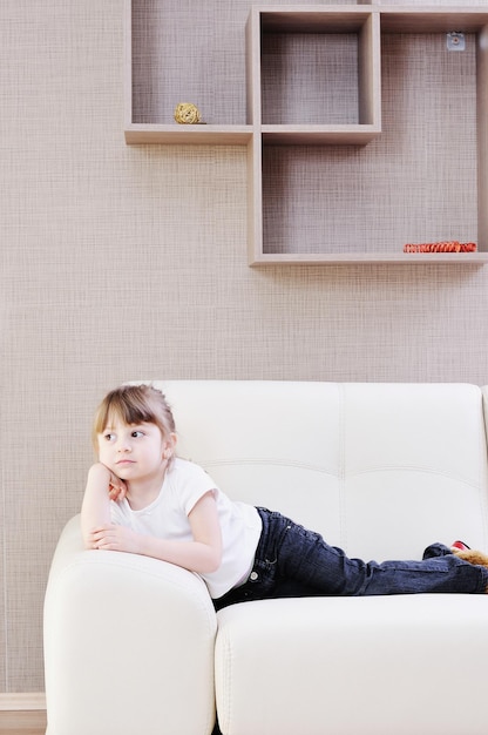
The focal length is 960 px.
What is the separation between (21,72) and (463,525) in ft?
5.38

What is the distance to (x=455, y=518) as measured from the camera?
225 centimetres

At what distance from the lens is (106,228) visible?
8.48 ft

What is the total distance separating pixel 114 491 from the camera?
2.04m

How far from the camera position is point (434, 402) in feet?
7.63

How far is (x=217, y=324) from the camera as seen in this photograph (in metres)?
2.61

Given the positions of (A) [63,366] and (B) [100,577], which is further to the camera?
(A) [63,366]

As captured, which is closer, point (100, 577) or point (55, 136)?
point (100, 577)

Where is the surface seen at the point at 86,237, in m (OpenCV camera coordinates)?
(-0.43, -0.35, 2.58)

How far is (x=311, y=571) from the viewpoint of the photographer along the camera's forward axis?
2066mm

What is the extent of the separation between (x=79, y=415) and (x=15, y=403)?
0.56 ft

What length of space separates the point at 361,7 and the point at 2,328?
126 centimetres

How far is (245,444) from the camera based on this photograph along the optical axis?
227cm

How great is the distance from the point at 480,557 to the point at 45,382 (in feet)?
4.01

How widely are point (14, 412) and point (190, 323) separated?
530 millimetres

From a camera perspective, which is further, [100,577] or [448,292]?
[448,292]

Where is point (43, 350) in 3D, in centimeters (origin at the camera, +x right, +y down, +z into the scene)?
(-54, -5, 258)

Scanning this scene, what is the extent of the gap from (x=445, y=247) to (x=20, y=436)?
48.7 inches

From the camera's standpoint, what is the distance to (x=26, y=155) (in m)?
2.57

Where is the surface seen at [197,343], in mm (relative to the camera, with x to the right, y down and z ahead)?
(-126, -66, 2607)

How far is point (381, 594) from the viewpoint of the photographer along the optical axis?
6.63ft
